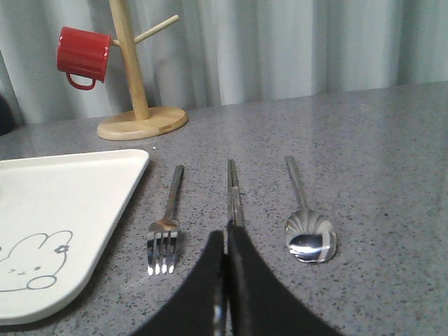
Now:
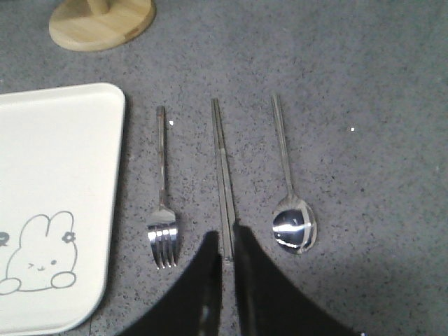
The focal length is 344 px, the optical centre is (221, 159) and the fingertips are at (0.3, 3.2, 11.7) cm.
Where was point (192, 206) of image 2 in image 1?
[199, 228]
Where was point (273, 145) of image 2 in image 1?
[287, 186]
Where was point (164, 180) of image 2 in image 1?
[173, 206]
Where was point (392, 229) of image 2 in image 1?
[427, 244]
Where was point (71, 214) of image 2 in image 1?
[71, 232]
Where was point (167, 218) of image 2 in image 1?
[169, 227]
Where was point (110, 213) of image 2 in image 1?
[109, 229]
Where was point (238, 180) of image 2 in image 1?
[249, 209]
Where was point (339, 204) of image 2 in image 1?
[362, 224]
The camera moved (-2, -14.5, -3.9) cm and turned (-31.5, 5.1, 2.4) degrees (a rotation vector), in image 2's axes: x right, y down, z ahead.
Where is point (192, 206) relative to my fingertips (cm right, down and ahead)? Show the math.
Match in image 1: (199, 228)
Lens distortion: small
With the camera's turn undone = (199, 228) rotated by (31.5, -5.1, -2.4) degrees = (164, 34)
Shift in y = 34 - 206 = -172 px
Pixels from centre = 34 - 159 = -125 px
Depth = (focal length * move down - pixels from centre * move ahead) / shift = (344 * (-14.5) - (-125) * (-3.9)) / (-172) = (-4988 - 487.5) / (-172) = -5475.5 / (-172) = 31.8 cm
Right of the camera = (x - centre x) * depth / focal length = (192 - 221) * 31.8 / 344 = -2.7 cm
Down from the camera = (y - centre y) * depth / focal length = (206 - 159) * 31.8 / 344 = 4.3 cm
From the fingertips = (right, down, depth) - fingertips = (-2.7, 4.3, 31.8) - (0.3, 3.2, 11.7) = (-3.0, 1.1, 20.1) cm
Would closing now pinch that exact spot? no
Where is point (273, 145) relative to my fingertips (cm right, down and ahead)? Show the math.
Match in image 1: (287, 186)
Lens distortion: small
With the camera's turn undone = (287, 186) rotated by (31.5, -5.1, -2.4) degrees = (258, -18)
Shift in y = -18 - 145 = -163 px
Pixels from centre = -18 - 159 = -177 px
Depth = (focal length * move down - pixels from centre * move ahead) / shift = (344 * (-14.5) - (-177) * (-3.9)) / (-163) = (-4988 - 690.3) / (-163) = -5678.3 / (-163) = 34.8 cm
Right of the camera = (x - centre x) * depth / focal length = (273 - 221) * 34.8 / 344 = 5.3 cm
Down from the camera = (y - centre y) * depth / focal length = (145 - 159) * 34.8 / 344 = -1.4 cm
From the fingertips = (right, down, depth) - fingertips = (5.3, -1.4, 34.8) - (0.3, 3.2, 11.7) = (5.0, -4.6, 23.1) cm
Would closing now pinch that exact spot? no
